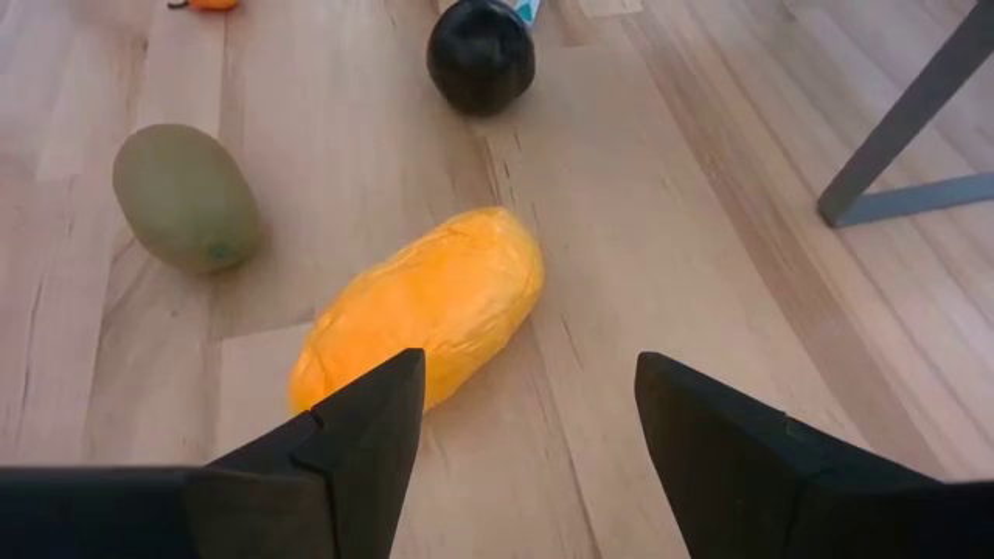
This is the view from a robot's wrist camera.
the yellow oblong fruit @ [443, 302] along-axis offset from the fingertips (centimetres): 6.3
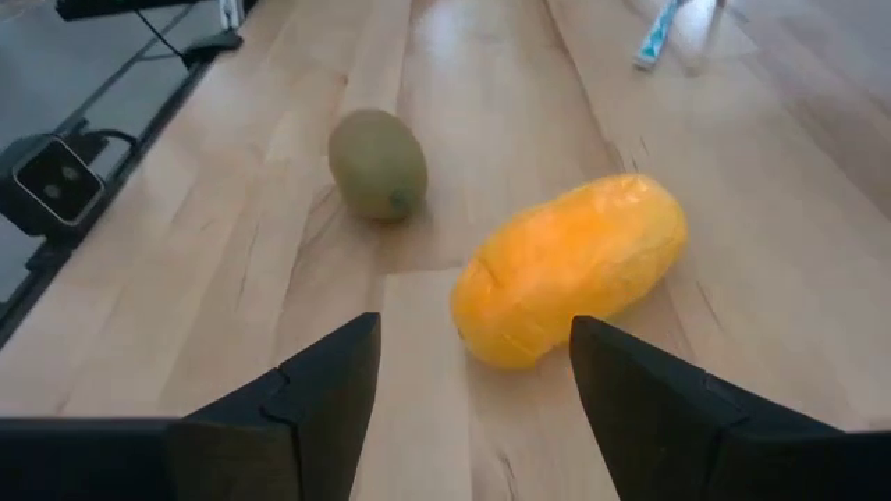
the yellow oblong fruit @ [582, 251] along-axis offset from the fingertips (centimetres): 5.7
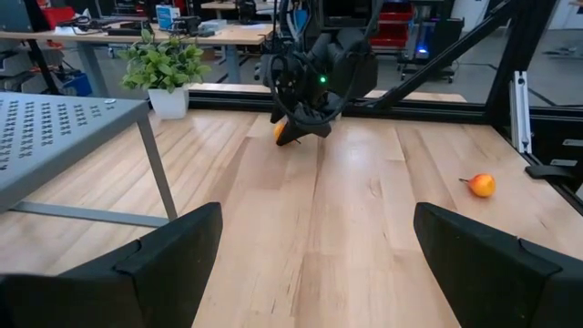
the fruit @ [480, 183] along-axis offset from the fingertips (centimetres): 26.2
